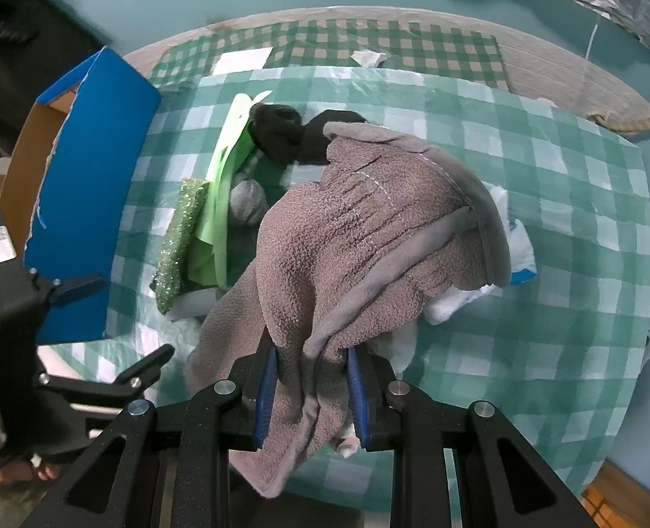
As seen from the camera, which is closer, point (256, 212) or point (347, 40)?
point (256, 212)

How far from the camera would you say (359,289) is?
0.303 feet

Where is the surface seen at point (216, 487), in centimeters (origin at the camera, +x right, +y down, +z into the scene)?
(-2.2, 4.6, 4.2)

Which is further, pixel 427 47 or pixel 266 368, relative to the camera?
pixel 427 47

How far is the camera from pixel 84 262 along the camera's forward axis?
0.225 m

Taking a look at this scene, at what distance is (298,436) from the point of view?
10.8 centimetres

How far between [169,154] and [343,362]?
0.902 ft

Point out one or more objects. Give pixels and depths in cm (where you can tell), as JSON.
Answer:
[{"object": "grey fleece glove", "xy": [361, 221], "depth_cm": 9.1}, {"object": "green checked tablecloth", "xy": [555, 333]}]

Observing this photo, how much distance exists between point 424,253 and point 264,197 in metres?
0.151

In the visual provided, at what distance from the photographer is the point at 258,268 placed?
0.105m

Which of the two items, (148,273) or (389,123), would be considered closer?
(389,123)

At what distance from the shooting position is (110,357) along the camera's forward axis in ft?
0.791

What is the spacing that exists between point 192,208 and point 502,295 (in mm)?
232

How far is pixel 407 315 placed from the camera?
93 mm

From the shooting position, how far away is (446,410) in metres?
0.072

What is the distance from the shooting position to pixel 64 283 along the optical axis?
155 millimetres

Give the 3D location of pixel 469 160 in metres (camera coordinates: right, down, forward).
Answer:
(0.117, -0.082, 0.199)

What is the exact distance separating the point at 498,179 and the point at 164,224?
30.0 centimetres
